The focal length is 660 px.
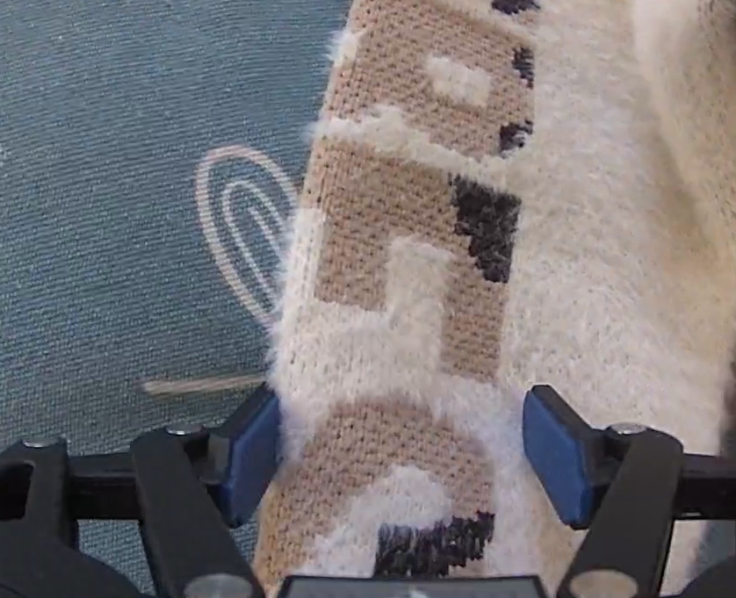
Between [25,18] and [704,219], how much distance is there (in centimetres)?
20.6

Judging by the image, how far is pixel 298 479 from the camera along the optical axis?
0.13 metres

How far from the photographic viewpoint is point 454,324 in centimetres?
14.6

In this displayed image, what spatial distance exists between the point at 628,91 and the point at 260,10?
4.32 inches

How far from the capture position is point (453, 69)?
0.16 meters

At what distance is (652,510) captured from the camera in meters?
0.08

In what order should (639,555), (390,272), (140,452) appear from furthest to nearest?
1. (390,272)
2. (140,452)
3. (639,555)

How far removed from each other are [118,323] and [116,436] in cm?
2.8

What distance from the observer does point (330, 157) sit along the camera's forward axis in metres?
0.15

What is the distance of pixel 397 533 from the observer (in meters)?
0.14

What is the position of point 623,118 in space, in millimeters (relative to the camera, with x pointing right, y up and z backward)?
(72, 50, -170)

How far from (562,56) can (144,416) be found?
147mm

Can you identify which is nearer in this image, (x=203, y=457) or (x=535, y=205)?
(x=203, y=457)

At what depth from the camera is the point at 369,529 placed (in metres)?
0.13

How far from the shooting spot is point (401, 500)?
135 mm

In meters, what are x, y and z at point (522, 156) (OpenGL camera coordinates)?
(0.039, 0.036, -0.161)

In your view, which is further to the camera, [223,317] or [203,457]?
[223,317]

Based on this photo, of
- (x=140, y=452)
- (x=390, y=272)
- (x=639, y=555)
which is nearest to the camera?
(x=639, y=555)

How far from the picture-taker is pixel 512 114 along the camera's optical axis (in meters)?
0.16

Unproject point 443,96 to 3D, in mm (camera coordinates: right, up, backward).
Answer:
(19, 51, -159)

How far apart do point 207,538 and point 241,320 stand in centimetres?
9.3

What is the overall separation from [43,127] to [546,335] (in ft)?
0.46

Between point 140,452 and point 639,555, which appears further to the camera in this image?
point 140,452
